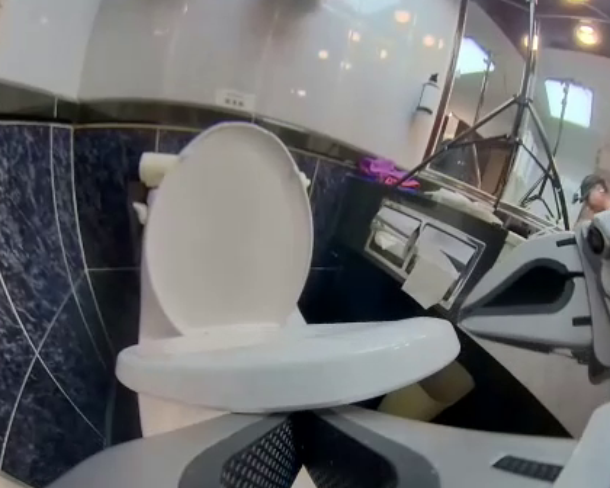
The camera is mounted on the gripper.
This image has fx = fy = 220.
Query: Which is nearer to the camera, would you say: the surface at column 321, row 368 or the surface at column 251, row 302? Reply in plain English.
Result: The surface at column 321, row 368 and the surface at column 251, row 302 differ in depth, and the closer of them is the surface at column 321, row 368.
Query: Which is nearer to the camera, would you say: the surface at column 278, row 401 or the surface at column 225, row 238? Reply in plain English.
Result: The surface at column 278, row 401 and the surface at column 225, row 238 differ in depth, and the closer of them is the surface at column 278, row 401.
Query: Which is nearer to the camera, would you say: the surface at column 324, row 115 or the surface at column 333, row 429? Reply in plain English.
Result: The surface at column 324, row 115 and the surface at column 333, row 429 differ in depth, and the closer of them is the surface at column 333, row 429.
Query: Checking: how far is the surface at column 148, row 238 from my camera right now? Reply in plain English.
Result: In this image, the depth of the surface at column 148, row 238 is roughly 0.357 m.
